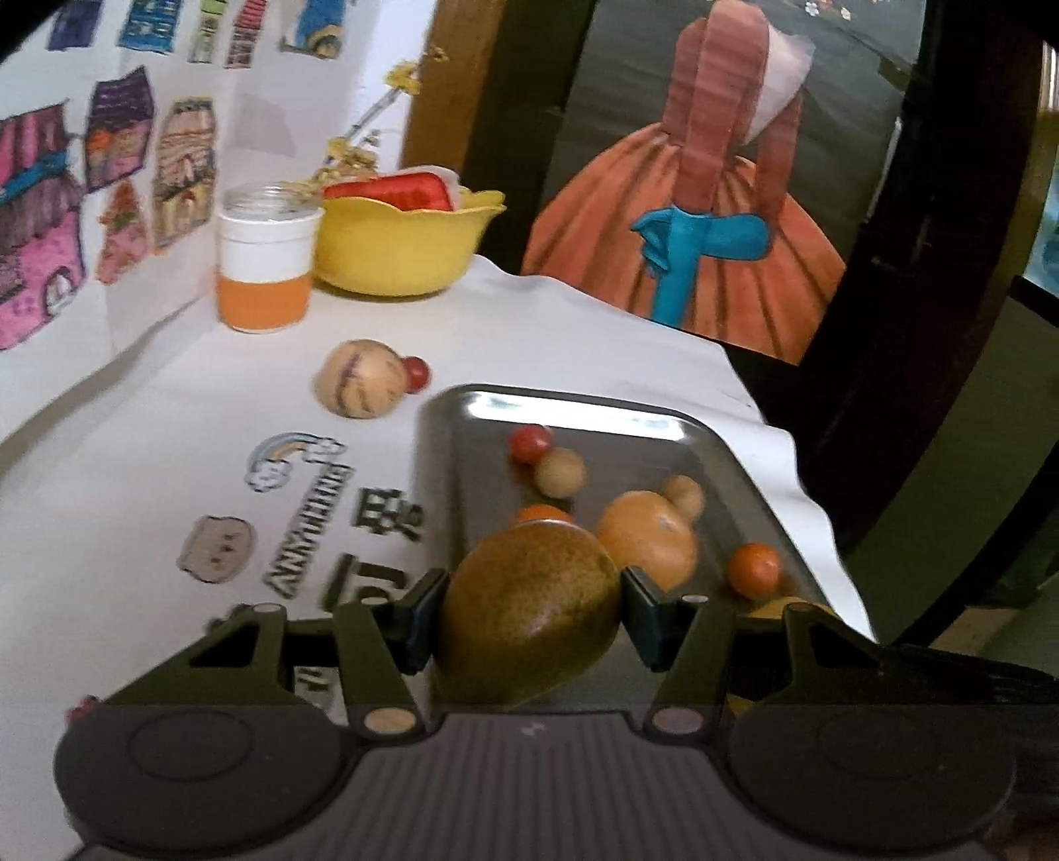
Question: Starting a slow upward pan at the bottom of the picture, which would a viewer see before the other: the green-brown mango or the orange-and-white jar? Format: JSON
Answer: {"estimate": "the green-brown mango"}

Question: For a person facing the camera, which one is on their right, the orange-and-white jar or the green-brown mango? Format: JSON
Answer: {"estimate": "the orange-and-white jar"}

Question: If the robot clears objects from right to left in the image, which does it pick first, the green-brown mango or the striped tan fruit at [361, 388]? Format: JSON
Answer: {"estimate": "the green-brown mango"}

Question: In a depth image where larger numbers mean farther from the camera, which would have the larger value, the green-brown mango or the red berry? Format: JSON
Answer: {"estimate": "the red berry"}

Question: To slide the striped tan fruit at [361, 388] toward the centre of the photo, which side of it should you push on, left or right? Format: JSON
Answer: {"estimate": "left"}

Question: Using a camera frame where z increases straight out from the lens, is the z value of the striped tan fruit at [361, 388] larger than that of the green-brown mango? Format: JSON
Answer: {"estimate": "yes"}

